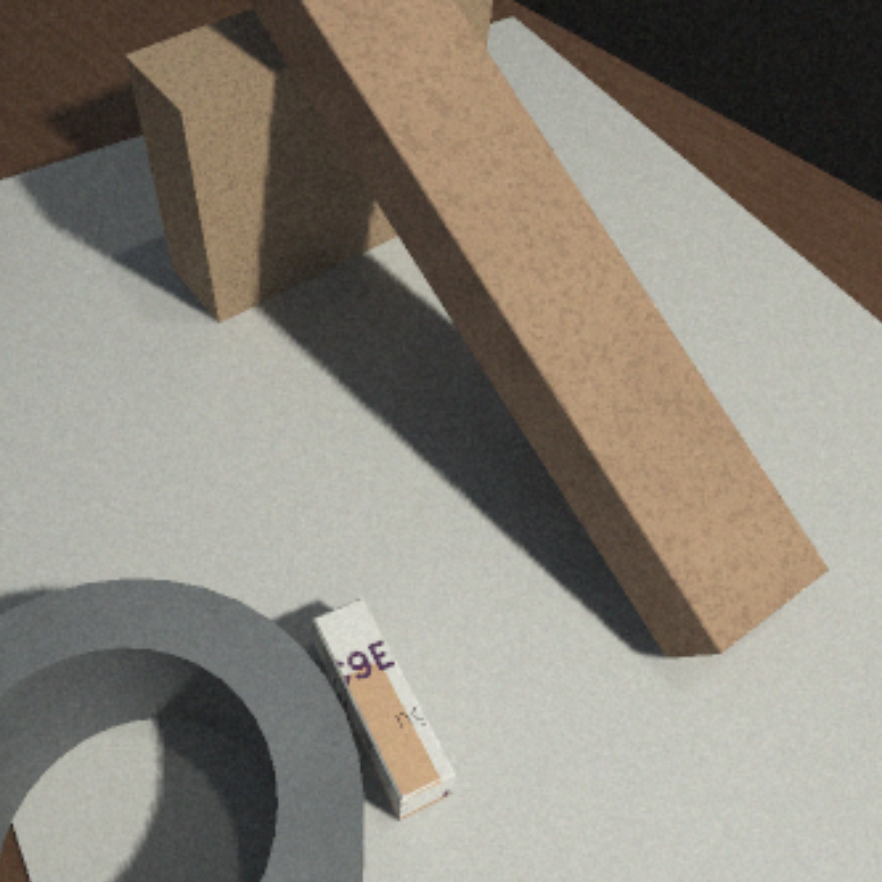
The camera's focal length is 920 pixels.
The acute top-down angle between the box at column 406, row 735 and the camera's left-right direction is 62 deg.
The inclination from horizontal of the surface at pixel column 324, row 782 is 0 deg.
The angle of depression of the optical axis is 53 deg.
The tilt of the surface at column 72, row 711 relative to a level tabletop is 90 deg.
